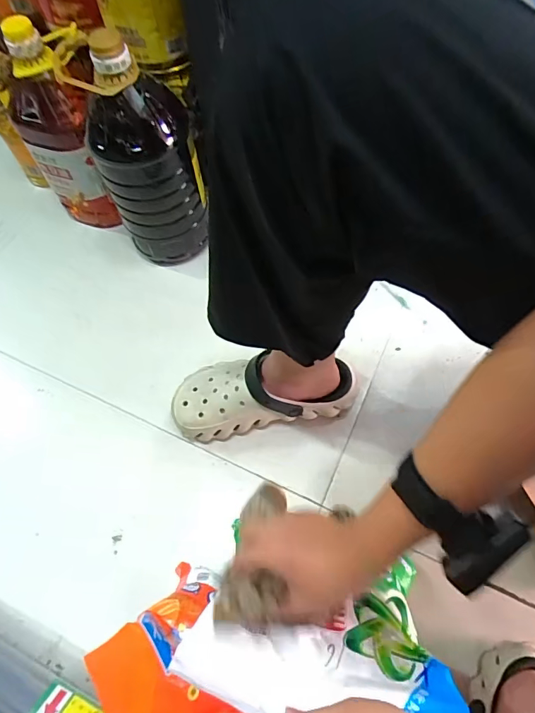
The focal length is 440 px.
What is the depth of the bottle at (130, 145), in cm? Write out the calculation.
Edge pixels: (93, 30), (192, 259)
Physical span: about 39.4 cm
Span in the image = sqrt((192 - 93)^2 + (259 - 30)^2) = 249 px
Depth = focal length * physical span / span in the image = 440 * 39.4 / 249 = 69.6 cm
